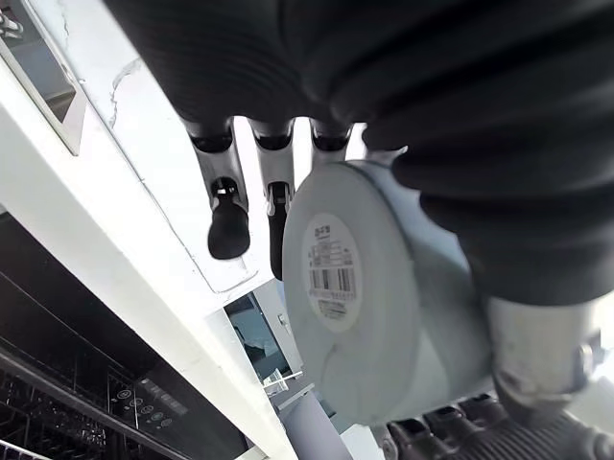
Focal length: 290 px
For this photo, is the point at x=386, y=276 or the point at x=104, y=267 closer to the camera?
The point at x=386, y=276.
For this photo, is the point at x=80, y=42 or the point at x=556, y=356 closer to the camera?
The point at x=556, y=356.
For this photo, is the point at x=238, y=231 or the point at x=68, y=39 closer to the camera?
The point at x=238, y=231.
For this image, determine the depth of the point at x=49, y=157.
17.0 cm.
